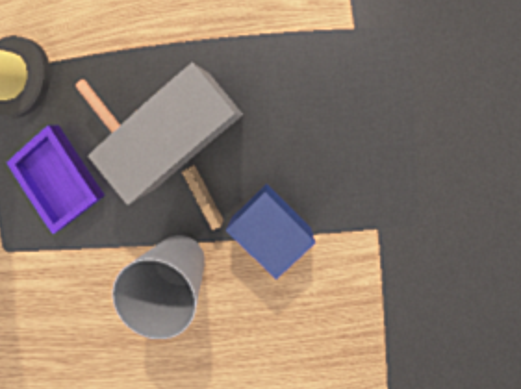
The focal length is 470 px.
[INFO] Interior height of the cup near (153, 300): 11 cm
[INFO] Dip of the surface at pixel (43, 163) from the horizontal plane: 0 deg
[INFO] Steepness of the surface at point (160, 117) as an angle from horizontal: 0 deg
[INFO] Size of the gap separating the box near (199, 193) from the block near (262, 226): 1 cm
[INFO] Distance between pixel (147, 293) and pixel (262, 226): 13 cm
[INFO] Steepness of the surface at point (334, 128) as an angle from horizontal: 0 deg
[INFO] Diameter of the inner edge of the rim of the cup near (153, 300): 7 cm
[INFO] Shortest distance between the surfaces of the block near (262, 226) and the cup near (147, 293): 4 cm
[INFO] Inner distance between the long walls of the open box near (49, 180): 5 cm
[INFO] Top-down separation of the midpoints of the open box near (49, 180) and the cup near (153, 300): 16 cm
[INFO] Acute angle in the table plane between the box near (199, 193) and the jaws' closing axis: 65 deg
